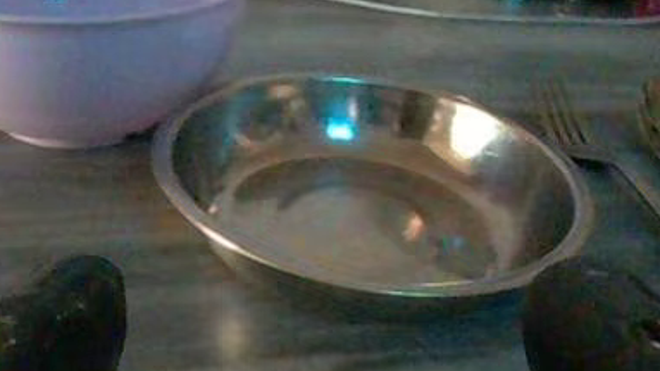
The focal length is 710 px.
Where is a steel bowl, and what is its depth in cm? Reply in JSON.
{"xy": [373, 195], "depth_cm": 25.9}
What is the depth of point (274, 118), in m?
0.269
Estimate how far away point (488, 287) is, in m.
0.184
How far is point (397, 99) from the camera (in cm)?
27.4
